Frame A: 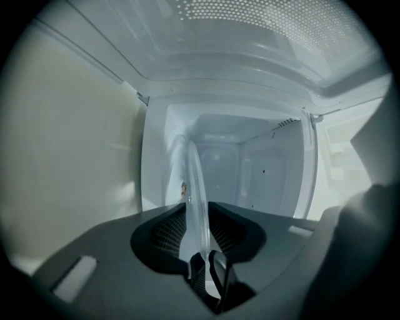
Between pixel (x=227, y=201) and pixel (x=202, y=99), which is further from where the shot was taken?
pixel (x=227, y=201)
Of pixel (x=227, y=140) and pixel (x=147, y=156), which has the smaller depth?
pixel (x=147, y=156)
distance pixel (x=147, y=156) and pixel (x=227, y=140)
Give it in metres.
0.276
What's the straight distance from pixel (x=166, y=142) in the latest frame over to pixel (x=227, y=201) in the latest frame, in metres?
0.342
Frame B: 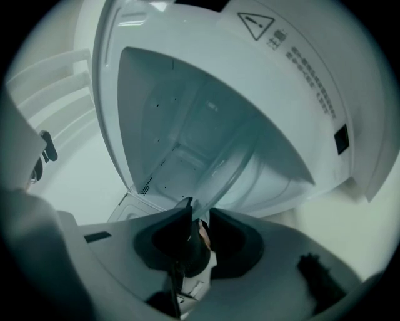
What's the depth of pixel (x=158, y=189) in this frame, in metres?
0.254
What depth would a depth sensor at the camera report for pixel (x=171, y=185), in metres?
0.289
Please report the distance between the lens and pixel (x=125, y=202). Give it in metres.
0.195
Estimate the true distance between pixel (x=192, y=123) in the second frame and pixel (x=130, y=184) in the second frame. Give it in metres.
0.254
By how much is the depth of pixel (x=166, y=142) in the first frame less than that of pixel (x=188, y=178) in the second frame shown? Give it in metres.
0.236
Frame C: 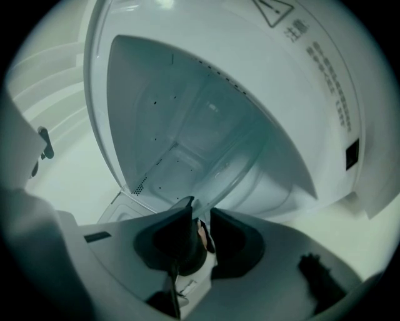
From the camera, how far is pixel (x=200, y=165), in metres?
0.389
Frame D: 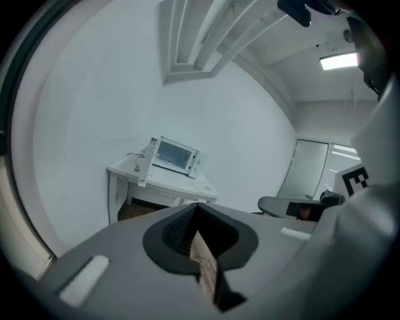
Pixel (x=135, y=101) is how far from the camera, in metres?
0.520
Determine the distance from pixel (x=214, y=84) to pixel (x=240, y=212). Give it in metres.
1.386
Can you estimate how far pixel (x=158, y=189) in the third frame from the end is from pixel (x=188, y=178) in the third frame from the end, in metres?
0.116
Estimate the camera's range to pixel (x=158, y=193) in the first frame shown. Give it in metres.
0.099
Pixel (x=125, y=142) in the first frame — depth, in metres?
0.092
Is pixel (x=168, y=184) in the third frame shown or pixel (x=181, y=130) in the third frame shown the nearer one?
pixel (x=168, y=184) in the third frame shown
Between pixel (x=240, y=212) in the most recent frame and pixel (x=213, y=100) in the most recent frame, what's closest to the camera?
pixel (x=240, y=212) in the most recent frame
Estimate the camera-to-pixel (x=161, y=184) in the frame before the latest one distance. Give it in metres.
0.266
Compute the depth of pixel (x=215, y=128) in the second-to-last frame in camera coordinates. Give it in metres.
0.299
